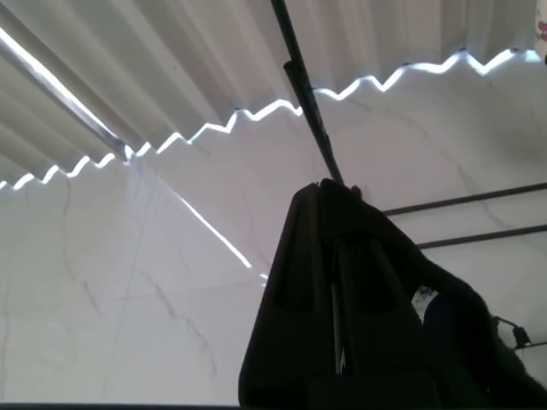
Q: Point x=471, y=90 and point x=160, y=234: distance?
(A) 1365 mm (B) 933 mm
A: (A) 1365 mm
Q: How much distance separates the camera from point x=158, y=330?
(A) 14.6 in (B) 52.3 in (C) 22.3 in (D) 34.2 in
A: (B) 52.3 in
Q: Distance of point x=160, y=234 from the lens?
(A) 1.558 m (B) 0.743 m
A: (A) 1.558 m
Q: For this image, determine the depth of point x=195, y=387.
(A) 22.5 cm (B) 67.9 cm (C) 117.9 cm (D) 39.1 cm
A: (C) 117.9 cm
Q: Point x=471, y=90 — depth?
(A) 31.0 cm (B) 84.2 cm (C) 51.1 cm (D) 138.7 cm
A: (D) 138.7 cm
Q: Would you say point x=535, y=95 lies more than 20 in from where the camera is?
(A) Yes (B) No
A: (A) Yes
